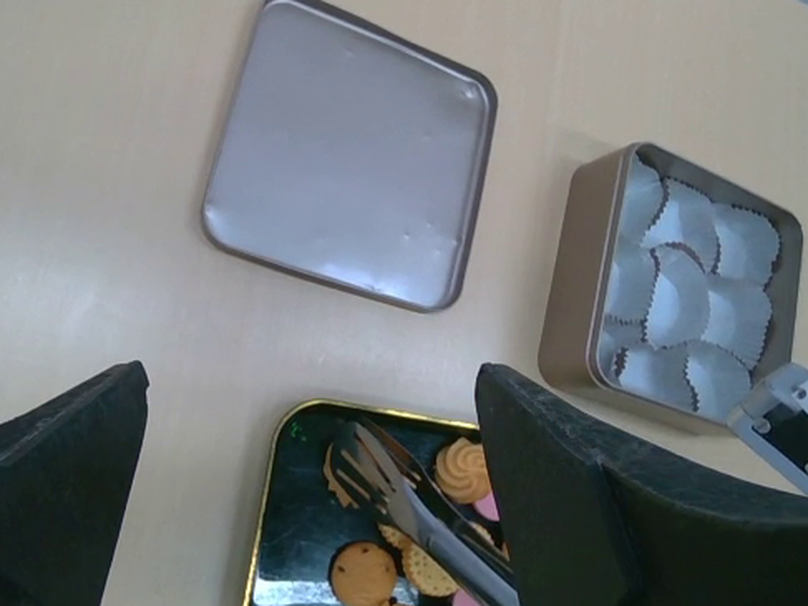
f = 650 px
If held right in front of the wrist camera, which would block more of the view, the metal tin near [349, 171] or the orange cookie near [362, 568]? the metal tin
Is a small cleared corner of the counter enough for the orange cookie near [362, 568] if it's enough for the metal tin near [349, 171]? yes
